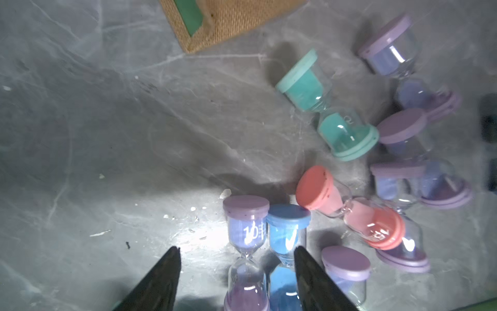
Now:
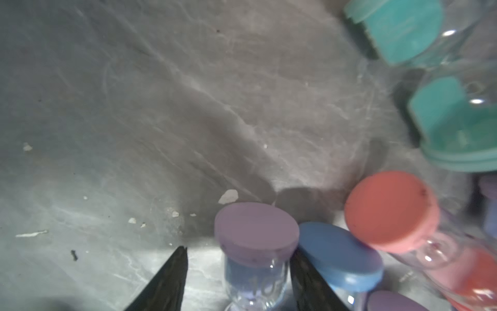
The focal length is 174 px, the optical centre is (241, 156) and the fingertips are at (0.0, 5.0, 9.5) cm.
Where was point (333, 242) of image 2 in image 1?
[288, 210]
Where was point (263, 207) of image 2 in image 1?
[247, 196]
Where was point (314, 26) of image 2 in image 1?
[263, 93]
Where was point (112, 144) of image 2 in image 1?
[153, 168]
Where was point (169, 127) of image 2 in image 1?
[187, 155]
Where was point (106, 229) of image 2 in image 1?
[149, 224]
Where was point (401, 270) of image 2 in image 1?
[340, 230]
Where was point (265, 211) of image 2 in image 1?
[249, 197]
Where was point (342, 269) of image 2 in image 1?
[289, 218]
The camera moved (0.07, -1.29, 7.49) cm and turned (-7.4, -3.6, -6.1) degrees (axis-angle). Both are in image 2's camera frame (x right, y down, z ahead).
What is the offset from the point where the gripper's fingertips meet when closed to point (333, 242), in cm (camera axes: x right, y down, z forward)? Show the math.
Same point in image 1: (288, 210)
Lens distortion: small
Corrected for the turn = (288, 210) rotated by (7.4, 3.6, 6.1) degrees = (293, 192)
Disparity in y = 192 - 242 = -50 px
Pixels from centre = 192 - 156 = 36 px
Depth = (focal length * move down - pixels from centre * move ahead) / disparity = (174 * (-1.29) - 36 * 7.49) / (-50) = (-224.46 - 269.64) / (-50) = -494.1 / (-50) = 9.9 cm
Right of the camera: about 5.3 cm
Down from the camera: about 4.6 cm
Offset = (right, down, depth) - fingertips = (5.3, 4.6, 9.9) - (0.0, 5.0, 9.5) = (5.3, -0.4, 0.4) cm
Between the fingers? no
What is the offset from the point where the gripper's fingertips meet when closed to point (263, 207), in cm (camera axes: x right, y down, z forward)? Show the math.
Same point in image 1: (247, 196)
Lens distortion: small
Corrected for the turn = (247, 196) rotated by (7.4, 3.6, 6.1) degrees = (255, 174)
Disparity in y = 174 - 207 = -33 px
Pixels from centre = 174 - 156 = 18 px
Depth = (focal length * move down - pixels from centre * move ahead) / disparity = (174 * (-1.29) - 18 * 7.49) / (-33) = (-224.46 - 134.82) / (-33) = -359.28 / (-33) = 10.9 cm
Right of the camera: about 1.4 cm
Down from the camera: about 3.0 cm
Offset = (right, down, depth) - fingertips = (1.4, 3.0, 10.9) - (0.0, 5.0, 9.5) = (1.4, -2.0, 1.4) cm
Between the fingers? no
